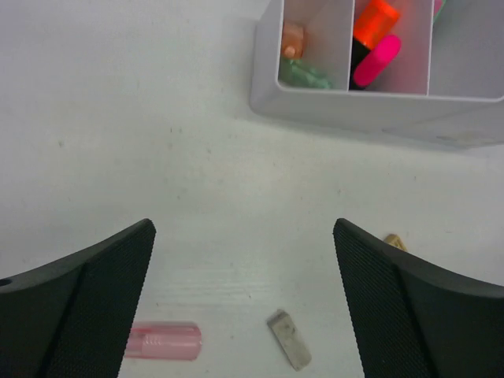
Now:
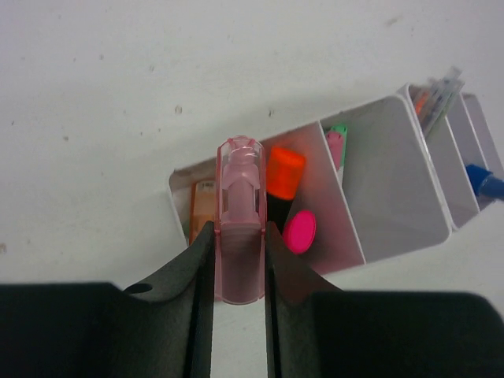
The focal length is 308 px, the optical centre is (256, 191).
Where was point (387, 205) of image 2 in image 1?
[450, 79]
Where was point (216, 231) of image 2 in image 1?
on the gripper
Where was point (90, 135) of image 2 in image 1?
out of view
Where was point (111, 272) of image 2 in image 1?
[186, 60]
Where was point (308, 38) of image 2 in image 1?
out of view
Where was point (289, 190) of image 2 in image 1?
[373, 38]
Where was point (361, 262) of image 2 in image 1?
[424, 93]
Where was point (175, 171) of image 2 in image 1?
out of view
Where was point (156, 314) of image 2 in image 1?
on the gripper
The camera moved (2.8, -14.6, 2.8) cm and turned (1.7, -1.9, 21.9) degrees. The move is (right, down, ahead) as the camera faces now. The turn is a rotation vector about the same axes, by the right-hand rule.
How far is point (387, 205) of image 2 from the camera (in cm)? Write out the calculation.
Same point in image 1: (450, 79)
Lens distortion: small
With the camera's turn undone = (450, 79) rotated by (-1.7, 1.9, -21.9) degrees = (407, 21)
Disparity in y = 21 − 205 = -184 px
Pixels from centre = 21 − 191 = -170 px
Depth = (focal length × move down − pixels from centre × move ahead) / disparity = (308 × (-14.6) − (-170) × 2.8) / (-184) = (-4496.8 − (-476)) / (-184) = -4020.8 / (-184) = 21.9 cm
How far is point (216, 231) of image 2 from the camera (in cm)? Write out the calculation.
Same point in image 1: it moves with the camera, so can't triangulate
Estimated depth ≈ 13.3 cm
